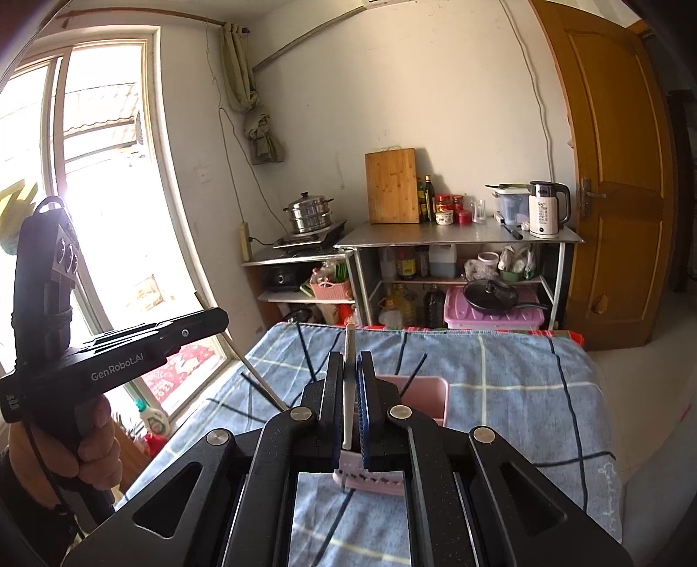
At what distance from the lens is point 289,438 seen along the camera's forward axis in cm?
6.5

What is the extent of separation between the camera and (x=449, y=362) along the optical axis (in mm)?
480

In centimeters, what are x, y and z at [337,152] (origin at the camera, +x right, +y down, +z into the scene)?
(-5.8, -88.1, 152.9)

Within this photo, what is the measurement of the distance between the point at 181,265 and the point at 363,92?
148.4cm

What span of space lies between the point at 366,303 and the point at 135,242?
299.7cm

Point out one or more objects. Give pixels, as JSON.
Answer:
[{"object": "white chopstick", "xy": [349, 349]}, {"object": "window", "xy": [100, 210]}]

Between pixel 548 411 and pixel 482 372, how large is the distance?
15.3cm

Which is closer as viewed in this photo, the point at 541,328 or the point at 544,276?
the point at 541,328

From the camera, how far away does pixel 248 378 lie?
552mm

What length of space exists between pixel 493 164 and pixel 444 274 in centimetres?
71.7

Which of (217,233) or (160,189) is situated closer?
(160,189)

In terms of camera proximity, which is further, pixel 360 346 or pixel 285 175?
pixel 285 175

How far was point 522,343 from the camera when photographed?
463 millimetres

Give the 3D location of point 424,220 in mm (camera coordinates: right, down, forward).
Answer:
(452, -422, 1474)

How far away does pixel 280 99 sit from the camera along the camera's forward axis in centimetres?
144.3

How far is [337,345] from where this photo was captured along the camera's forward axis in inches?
23.93

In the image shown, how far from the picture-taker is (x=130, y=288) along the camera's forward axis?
9.738ft

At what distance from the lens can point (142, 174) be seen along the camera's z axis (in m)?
2.24
